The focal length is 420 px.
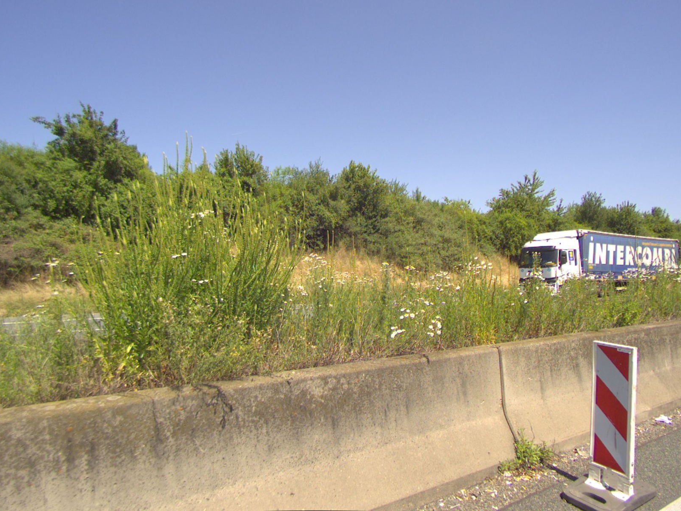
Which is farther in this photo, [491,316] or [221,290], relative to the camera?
[491,316]

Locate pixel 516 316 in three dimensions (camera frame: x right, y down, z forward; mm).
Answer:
(1791, 596, 4376)

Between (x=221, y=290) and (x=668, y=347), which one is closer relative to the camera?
(x=221, y=290)

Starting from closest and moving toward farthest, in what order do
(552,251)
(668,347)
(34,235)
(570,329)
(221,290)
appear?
(221,290) → (570,329) → (668,347) → (34,235) → (552,251)

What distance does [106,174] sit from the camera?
24.0m

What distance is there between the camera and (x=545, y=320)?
4281mm

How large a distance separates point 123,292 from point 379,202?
108ft

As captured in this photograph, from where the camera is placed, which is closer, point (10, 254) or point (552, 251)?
point (10, 254)

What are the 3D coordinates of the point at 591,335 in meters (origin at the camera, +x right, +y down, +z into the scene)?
(2.38, 0.73, 4.11)

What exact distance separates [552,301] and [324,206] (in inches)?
1102

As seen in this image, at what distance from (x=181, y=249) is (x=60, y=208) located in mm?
24321

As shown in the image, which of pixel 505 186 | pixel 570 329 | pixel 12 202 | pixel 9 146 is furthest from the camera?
pixel 505 186

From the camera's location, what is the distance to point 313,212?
31.5 m

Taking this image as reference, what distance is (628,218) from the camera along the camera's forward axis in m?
58.0

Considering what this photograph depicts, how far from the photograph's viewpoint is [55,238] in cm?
2052

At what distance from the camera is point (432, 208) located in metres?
40.2

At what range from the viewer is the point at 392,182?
39.2m

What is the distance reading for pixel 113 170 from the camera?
24269mm

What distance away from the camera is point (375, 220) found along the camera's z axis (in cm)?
3477

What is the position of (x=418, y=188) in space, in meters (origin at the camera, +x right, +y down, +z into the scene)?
(8.28, -6.81, 45.23)

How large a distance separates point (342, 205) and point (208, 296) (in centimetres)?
3094

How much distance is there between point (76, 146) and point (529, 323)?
89.3ft

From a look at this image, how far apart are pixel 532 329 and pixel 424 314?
1026 mm
